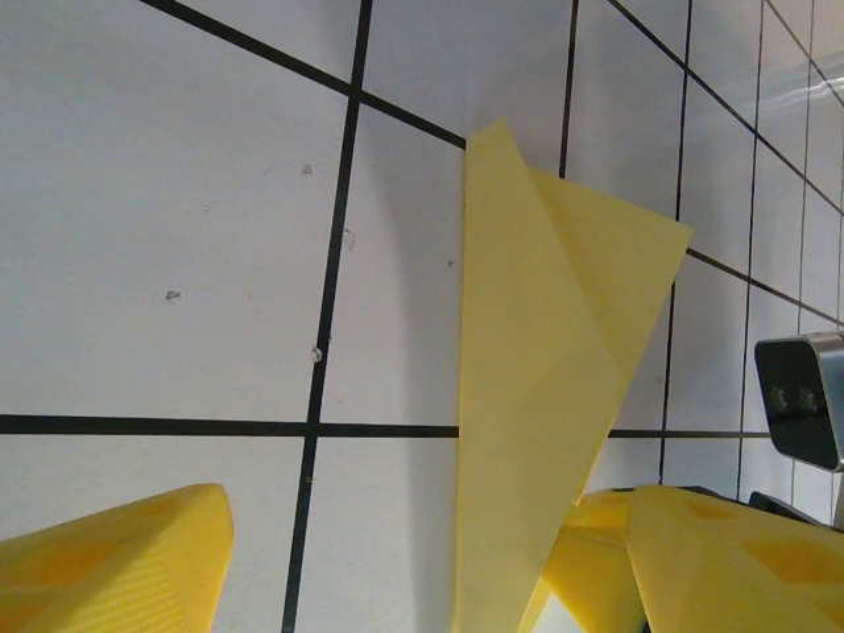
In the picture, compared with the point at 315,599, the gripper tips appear higher.
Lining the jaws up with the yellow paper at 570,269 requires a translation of 1.9 inches to the right and 0.3 inches up.
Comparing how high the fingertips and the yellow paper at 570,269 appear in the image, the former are lower.
